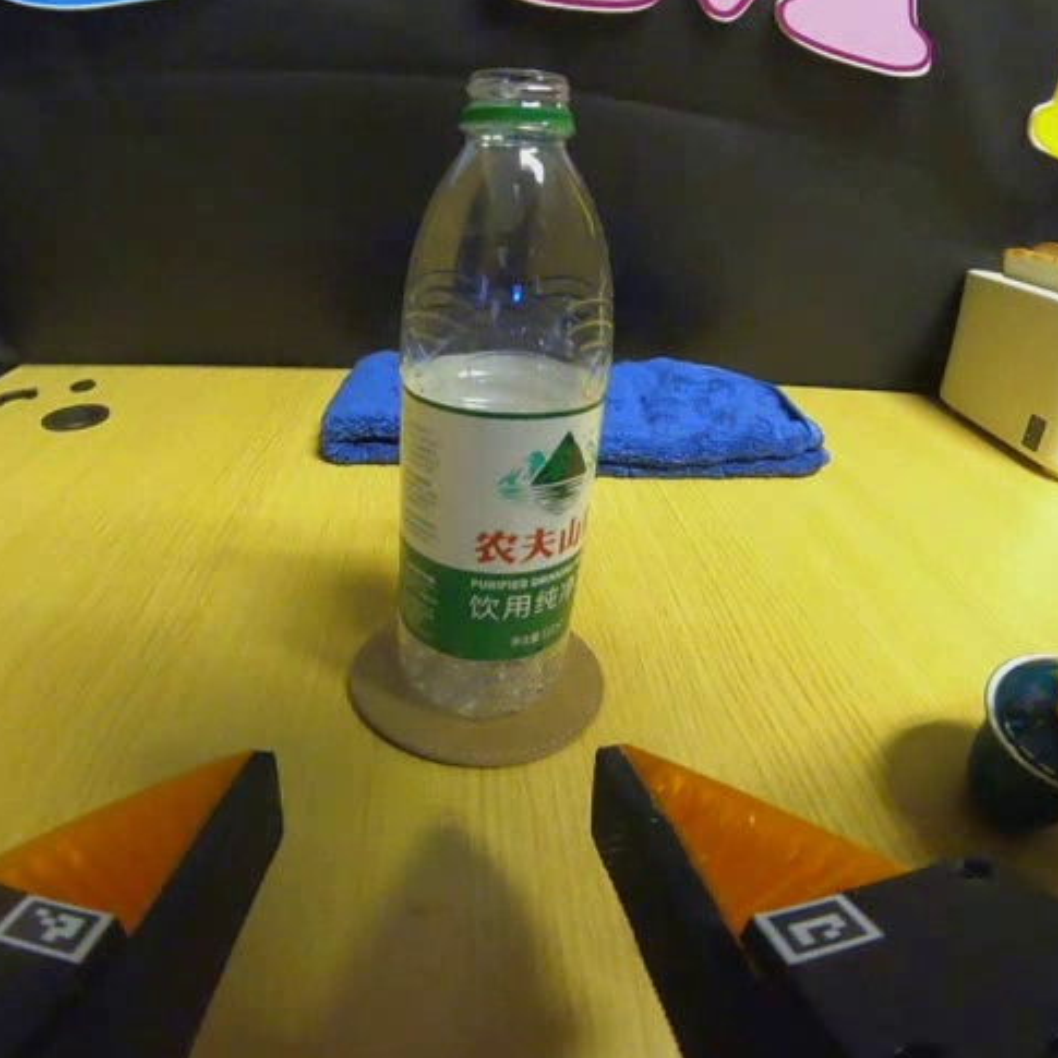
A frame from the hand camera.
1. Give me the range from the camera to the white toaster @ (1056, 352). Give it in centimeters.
43.1 cm.
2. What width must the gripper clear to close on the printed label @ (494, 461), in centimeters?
5.1 cm.
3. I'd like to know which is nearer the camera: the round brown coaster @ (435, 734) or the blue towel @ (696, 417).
The round brown coaster.
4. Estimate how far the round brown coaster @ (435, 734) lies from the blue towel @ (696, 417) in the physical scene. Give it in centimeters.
32.8 cm.
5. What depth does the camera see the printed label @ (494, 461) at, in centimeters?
18.3 cm.
